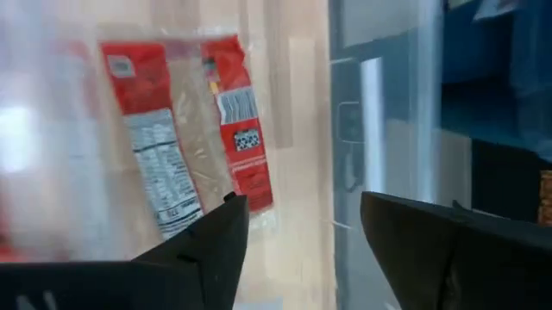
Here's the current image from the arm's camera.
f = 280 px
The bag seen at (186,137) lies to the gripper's left.
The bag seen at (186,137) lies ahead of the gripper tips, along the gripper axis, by 13.5 centimeters.
